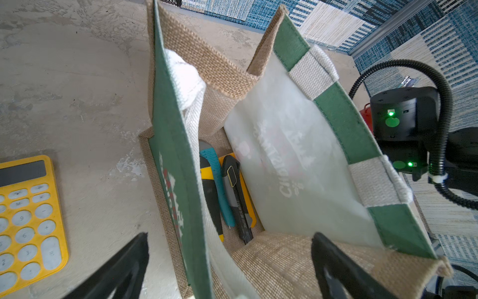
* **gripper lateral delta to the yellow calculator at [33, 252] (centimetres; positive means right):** -23.3
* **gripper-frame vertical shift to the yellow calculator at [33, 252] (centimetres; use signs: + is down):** 10.8
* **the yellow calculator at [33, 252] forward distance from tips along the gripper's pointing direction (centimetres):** 6.0
